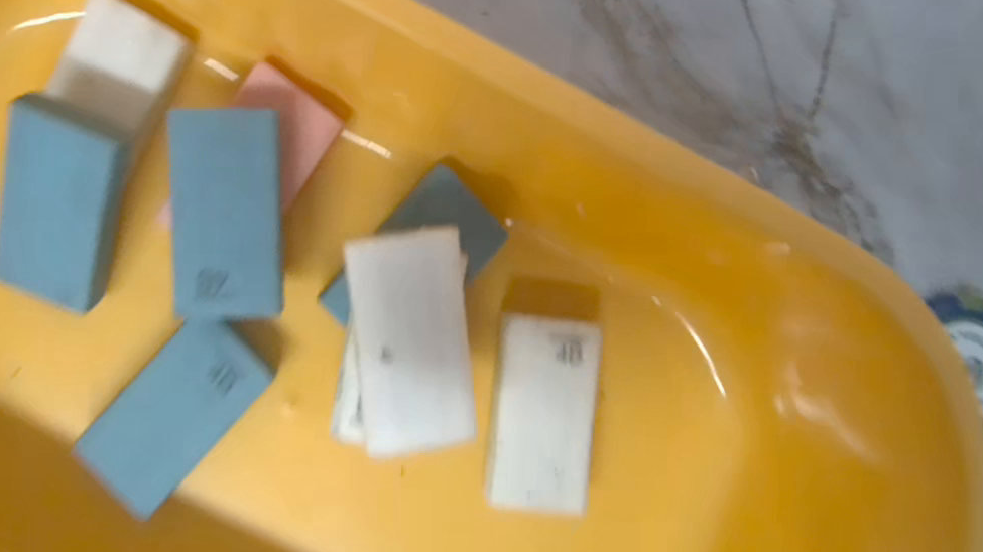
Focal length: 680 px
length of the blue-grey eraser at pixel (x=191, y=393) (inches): 1.8
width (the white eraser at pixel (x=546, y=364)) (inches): 1.0
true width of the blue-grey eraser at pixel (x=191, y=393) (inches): 0.9
